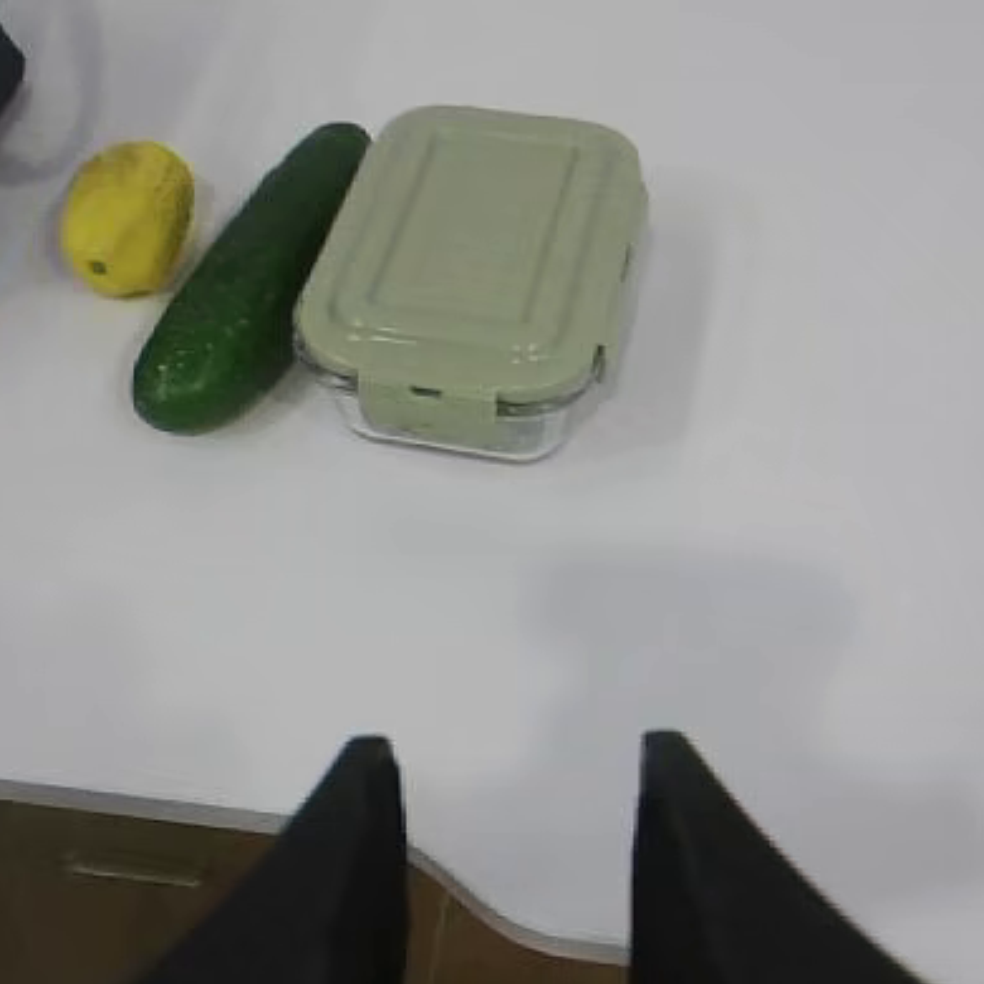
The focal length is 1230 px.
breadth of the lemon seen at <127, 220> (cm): 5.0
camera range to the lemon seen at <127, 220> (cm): 46.6
